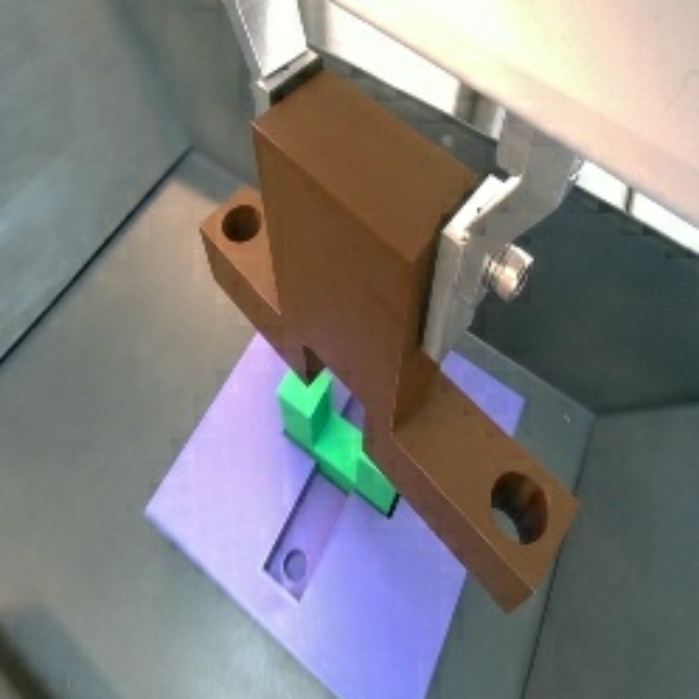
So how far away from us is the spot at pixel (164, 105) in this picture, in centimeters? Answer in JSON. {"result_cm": 53.0}
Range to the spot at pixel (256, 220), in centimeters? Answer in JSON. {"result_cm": 21.9}
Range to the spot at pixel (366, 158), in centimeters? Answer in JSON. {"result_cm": 11.8}
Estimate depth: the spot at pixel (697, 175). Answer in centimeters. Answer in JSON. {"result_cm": 5.8}
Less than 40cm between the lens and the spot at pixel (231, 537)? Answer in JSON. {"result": true}
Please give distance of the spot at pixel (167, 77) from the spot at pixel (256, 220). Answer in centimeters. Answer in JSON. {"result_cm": 38.9}
